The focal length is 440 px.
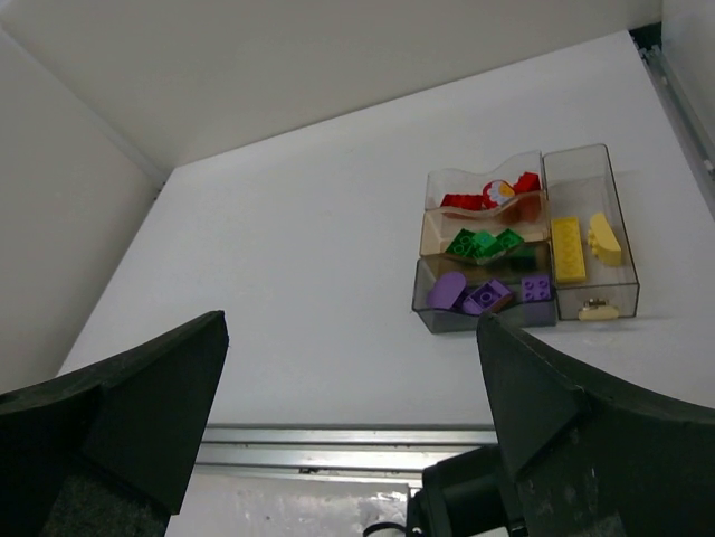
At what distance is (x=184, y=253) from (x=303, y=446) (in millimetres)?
540

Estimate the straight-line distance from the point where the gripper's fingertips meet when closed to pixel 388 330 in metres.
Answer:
0.46

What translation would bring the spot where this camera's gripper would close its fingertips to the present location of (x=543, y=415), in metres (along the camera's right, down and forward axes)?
(0.043, 0.013, -0.056)

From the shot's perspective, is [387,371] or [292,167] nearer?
[387,371]

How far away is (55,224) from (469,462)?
101.3 centimetres

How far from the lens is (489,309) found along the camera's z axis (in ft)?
1.74

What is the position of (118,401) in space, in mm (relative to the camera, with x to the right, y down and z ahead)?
(-49, 27, 86)

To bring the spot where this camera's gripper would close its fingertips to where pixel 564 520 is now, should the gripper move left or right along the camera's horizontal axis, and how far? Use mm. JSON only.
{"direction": "right", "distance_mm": 44}

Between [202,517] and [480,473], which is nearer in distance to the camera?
[480,473]

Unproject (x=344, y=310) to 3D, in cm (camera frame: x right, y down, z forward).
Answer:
(-3.4, 6.7, 65.3)

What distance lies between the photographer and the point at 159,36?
0.88 metres

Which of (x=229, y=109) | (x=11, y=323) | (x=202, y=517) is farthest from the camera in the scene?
(x=229, y=109)

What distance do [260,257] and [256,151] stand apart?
1.203ft

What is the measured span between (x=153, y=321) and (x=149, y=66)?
0.56 meters

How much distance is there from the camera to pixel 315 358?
2.040 feet

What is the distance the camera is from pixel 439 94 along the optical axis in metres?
0.88

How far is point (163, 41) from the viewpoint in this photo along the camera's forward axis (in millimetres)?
893

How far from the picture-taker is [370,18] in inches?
31.87

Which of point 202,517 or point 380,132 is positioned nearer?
point 202,517

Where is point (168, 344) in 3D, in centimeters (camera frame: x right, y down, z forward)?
(-5.0, 2.0, 11.0)

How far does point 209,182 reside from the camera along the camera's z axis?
3.493 ft

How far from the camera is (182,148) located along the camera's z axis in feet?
3.72

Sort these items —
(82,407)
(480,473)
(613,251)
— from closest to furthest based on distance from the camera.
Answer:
(82,407)
(480,473)
(613,251)

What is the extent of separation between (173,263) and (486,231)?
650mm

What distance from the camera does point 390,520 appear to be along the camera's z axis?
450mm

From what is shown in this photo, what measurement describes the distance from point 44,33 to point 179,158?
14.55 inches

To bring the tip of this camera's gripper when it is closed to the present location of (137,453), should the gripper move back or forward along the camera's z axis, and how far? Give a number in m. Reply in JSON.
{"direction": "back", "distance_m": 0.056}
